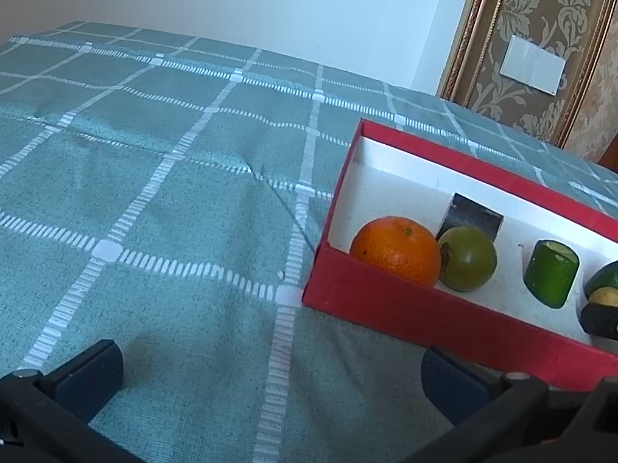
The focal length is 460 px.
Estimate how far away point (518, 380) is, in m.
0.090
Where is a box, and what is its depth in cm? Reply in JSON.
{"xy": [394, 172], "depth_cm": 33.6}
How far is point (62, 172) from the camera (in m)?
0.243
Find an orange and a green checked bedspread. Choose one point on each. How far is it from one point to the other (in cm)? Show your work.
Orange: pixel (394, 244), depth ≈ 19.4 cm
Green checked bedspread: pixel (83, 183), depth ≈ 24.0 cm
Gap across the image ≈ 16.4 cm
Depth gap = 24.0 − 19.4 = 4.6 cm
Distance = √(gap across the image² + depth gap²) = √(16.4² + 4.6²) = 17.0 cm
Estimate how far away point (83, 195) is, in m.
0.230
